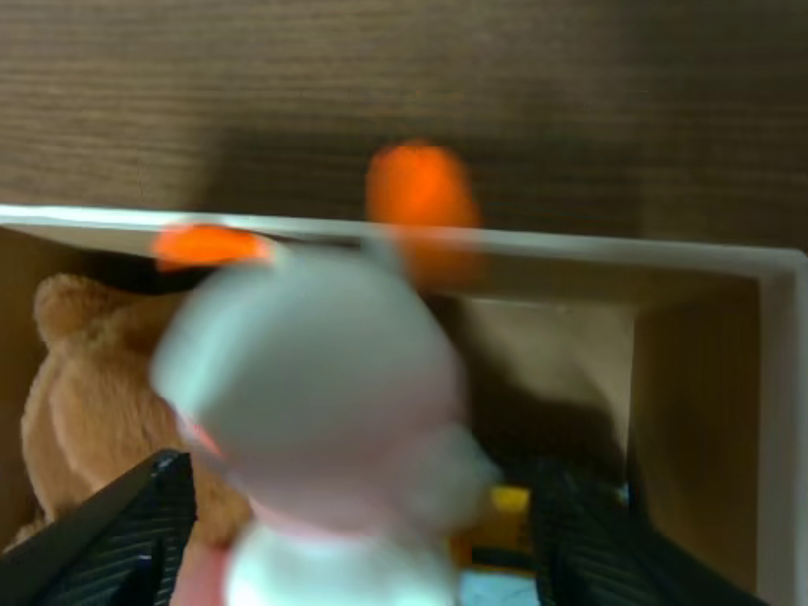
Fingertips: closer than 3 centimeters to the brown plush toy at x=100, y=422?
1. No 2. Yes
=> 1
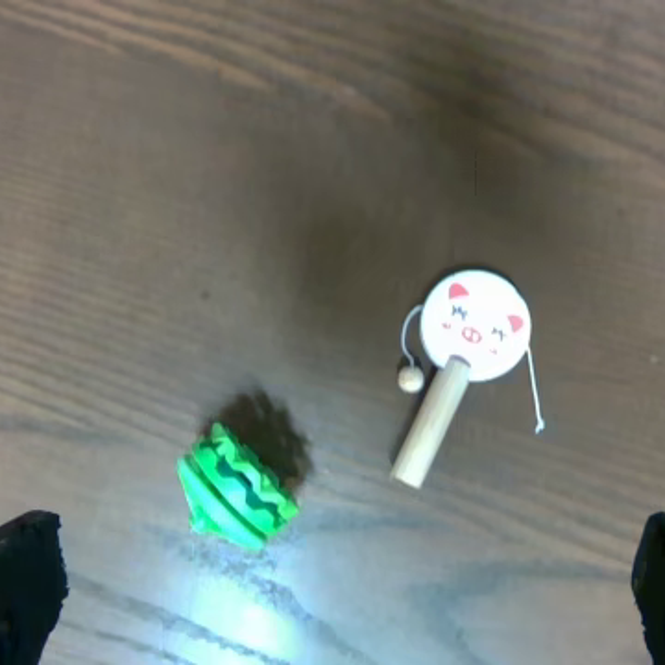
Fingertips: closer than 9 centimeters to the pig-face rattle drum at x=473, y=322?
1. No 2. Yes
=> 1
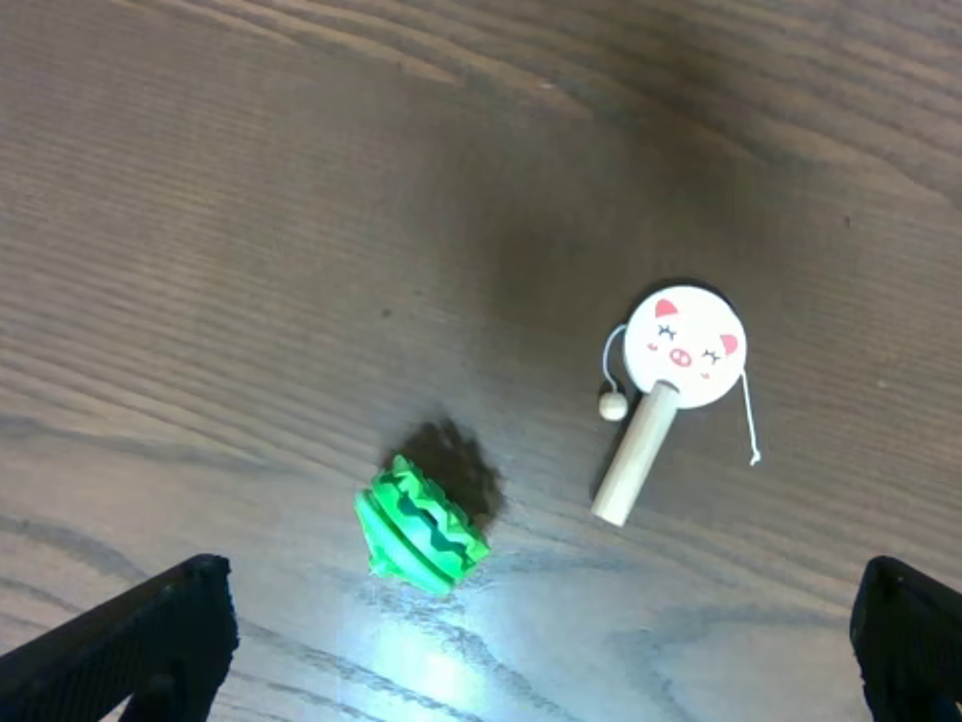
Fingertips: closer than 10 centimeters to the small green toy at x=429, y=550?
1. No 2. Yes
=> 1
